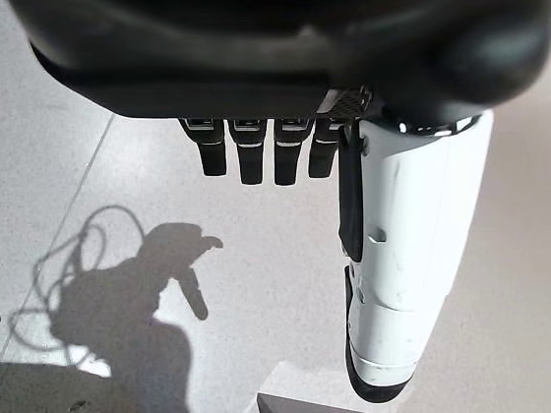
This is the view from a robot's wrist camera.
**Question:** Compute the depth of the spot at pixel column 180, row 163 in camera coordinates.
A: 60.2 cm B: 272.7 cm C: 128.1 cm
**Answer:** A

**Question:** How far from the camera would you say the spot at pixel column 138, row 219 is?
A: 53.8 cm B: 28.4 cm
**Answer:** A

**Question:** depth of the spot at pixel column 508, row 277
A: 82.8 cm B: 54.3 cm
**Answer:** A

